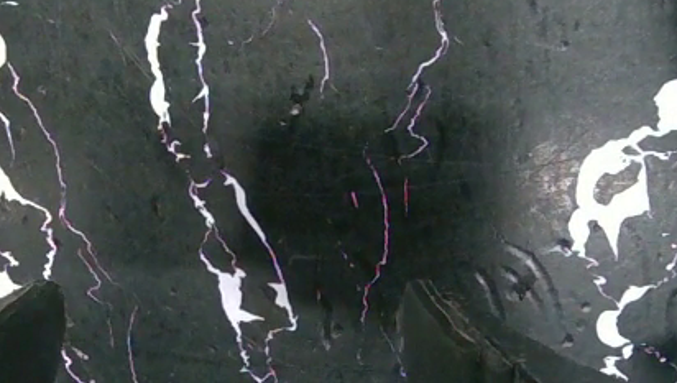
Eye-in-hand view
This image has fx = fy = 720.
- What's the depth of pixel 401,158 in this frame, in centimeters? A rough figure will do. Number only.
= 16
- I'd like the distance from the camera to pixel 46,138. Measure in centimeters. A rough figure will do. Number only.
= 17
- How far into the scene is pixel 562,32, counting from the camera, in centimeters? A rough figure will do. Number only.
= 15
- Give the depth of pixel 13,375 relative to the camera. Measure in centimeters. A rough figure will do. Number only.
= 11
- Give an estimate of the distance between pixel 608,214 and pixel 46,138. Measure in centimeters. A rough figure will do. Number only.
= 13
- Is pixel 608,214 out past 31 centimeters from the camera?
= No
